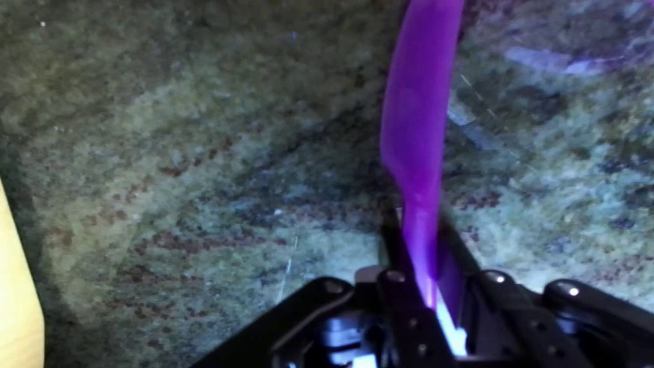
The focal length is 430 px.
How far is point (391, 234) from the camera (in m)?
0.16
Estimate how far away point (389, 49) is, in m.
0.14
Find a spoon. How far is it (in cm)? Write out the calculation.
Location: (418, 118)
Endpoints: (380, 147), (442, 153)
Size in pixels = sqrt((442 - 380)**2 + (153 - 147)**2) = 62 px
Real size ~ 2.1 cm
Depth = focal length * real size / size in pixels = 430 * 2.1 / 62 = 14.6 cm
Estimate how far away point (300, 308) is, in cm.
11.0
